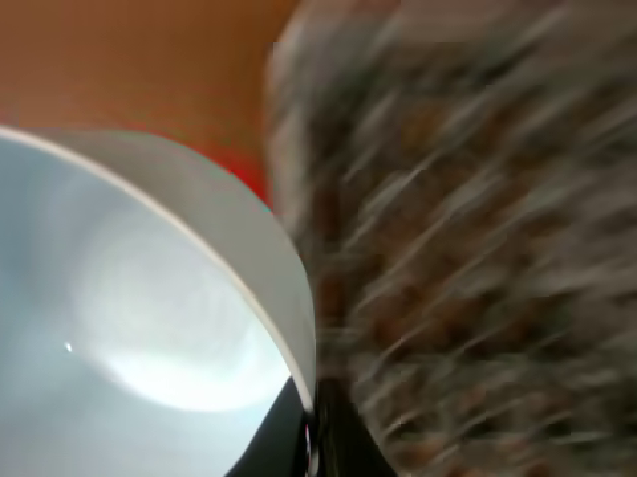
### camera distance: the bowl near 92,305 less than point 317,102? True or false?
true

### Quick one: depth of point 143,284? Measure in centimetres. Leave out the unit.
14.1

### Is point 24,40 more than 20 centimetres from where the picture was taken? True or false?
true

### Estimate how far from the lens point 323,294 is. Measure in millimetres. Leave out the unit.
327

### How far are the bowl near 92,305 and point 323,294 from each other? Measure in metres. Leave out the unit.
0.201

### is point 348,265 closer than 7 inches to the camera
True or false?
false

